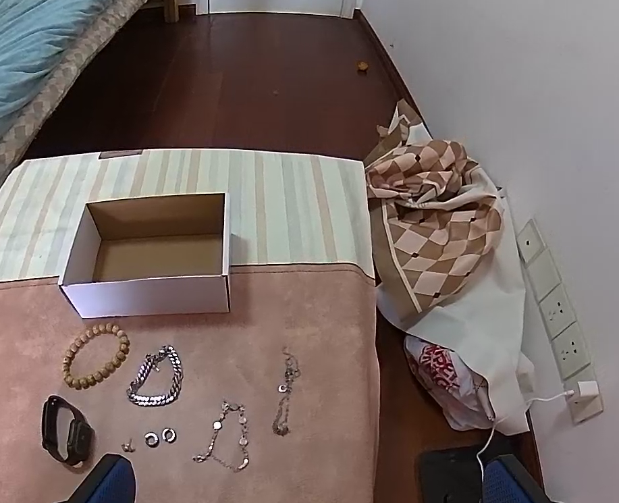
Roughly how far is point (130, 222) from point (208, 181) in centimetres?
14.0

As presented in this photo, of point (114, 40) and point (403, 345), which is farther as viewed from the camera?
point (114, 40)

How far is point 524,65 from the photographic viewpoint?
0.813 m

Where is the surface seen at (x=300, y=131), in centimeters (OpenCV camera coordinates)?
(-3.2, -42.5, 142.9)

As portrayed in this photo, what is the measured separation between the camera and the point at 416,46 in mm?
1470

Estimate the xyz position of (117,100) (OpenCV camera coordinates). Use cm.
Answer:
(-75.9, -64.7, 149.2)

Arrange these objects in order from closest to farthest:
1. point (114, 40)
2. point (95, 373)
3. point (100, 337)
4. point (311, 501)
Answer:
point (311, 501) → point (95, 373) → point (100, 337) → point (114, 40)

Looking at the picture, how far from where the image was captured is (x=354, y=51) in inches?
76.91

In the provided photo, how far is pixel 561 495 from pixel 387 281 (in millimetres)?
590

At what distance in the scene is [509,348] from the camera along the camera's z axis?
731mm

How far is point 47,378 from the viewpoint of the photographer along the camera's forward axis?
0.373m

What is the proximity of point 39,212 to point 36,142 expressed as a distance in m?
1.084

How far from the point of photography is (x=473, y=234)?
33.13 inches

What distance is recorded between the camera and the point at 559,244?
0.731 metres

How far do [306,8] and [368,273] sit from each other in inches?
90.85

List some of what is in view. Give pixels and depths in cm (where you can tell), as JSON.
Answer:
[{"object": "empty white cardboard box", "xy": [150, 292], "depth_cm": 40.0}, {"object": "silver chain bracelet", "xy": [157, 379]}, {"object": "black smart band", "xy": [66, 429]}, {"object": "wooden bead bracelet", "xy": [96, 358]}]

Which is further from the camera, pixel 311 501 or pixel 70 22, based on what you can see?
pixel 70 22

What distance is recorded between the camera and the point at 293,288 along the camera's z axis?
0.478 m
